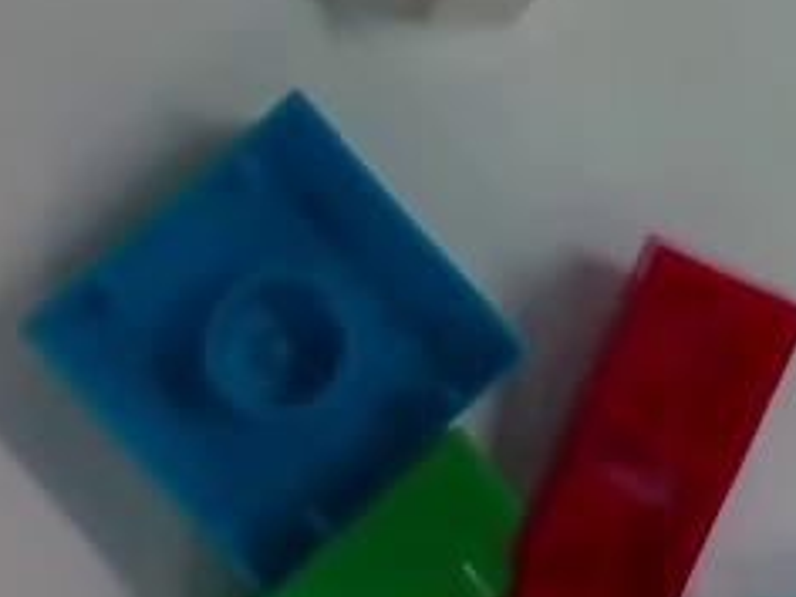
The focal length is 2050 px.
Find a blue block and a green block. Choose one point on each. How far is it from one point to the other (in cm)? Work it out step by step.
Blue block: at (274, 342), depth ≈ 18.2 cm
Green block: at (426, 554), depth ≈ 17.5 cm
Gap across the image ≈ 2.2 cm
Depth gap = 18.2 - 17.5 = 0.7 cm
Straight-line distance = sqrt(gap across the image^2 + depth gap^2) = sqrt(2.2^2 + 0.7^2) = 2.3 cm
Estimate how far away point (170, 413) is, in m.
0.179
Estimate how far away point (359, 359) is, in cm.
18.3
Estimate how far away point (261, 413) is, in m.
0.179
